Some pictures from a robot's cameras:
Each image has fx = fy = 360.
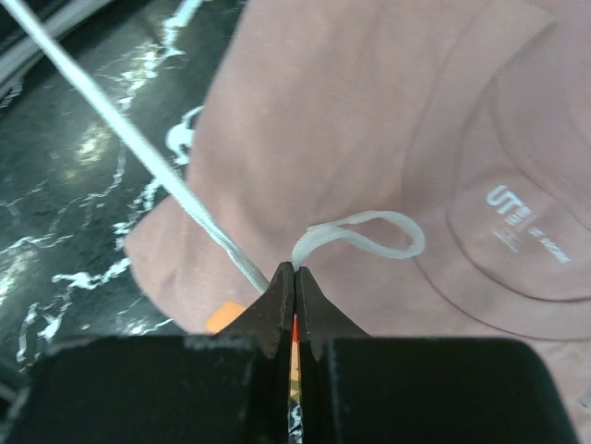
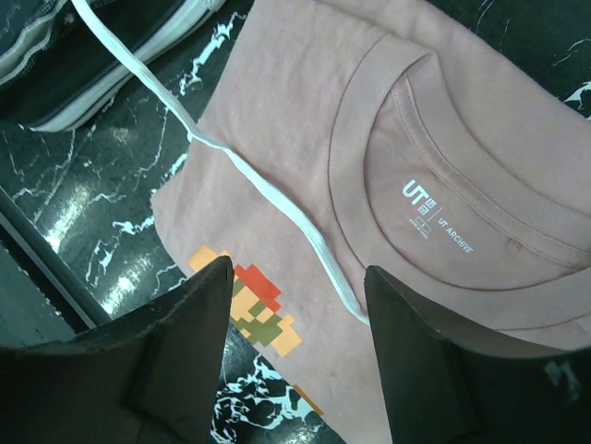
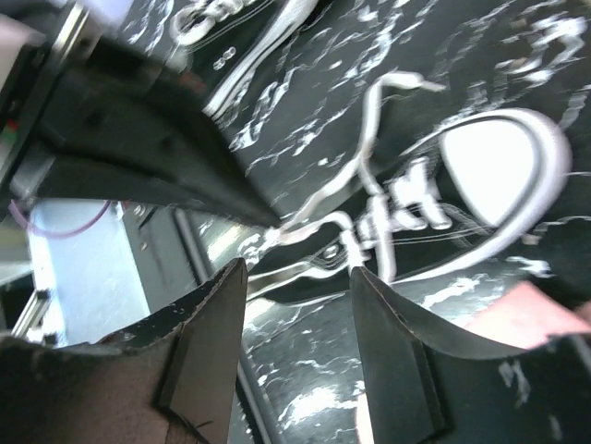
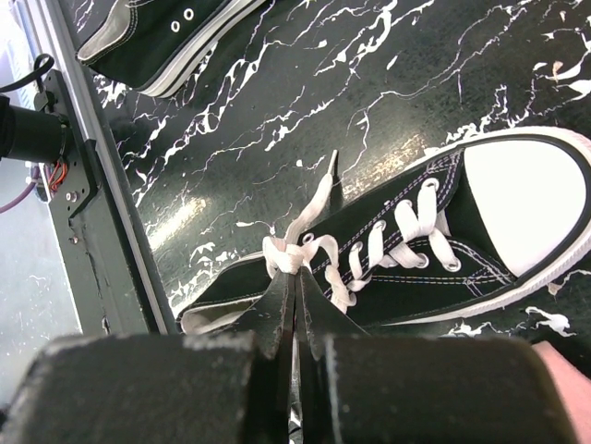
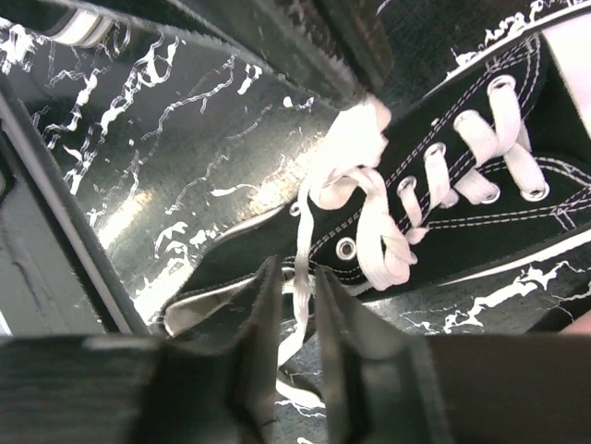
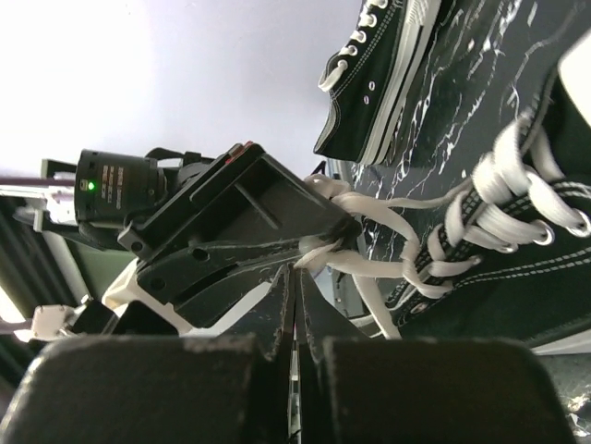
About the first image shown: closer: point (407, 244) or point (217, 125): point (217, 125)
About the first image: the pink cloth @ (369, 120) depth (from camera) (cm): 14.6
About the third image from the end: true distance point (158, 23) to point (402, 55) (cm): 20.2
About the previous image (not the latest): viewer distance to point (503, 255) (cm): 15.5
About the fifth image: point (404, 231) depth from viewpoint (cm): 13.6
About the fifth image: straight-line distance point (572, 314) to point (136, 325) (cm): 29.2
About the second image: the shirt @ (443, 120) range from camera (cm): 20.3
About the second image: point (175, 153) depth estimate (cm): 26.9
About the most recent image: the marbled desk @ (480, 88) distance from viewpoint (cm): 23.3
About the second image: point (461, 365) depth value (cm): 6.0
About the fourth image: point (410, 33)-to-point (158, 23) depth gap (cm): 6.2
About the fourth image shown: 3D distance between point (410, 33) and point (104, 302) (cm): 40.9
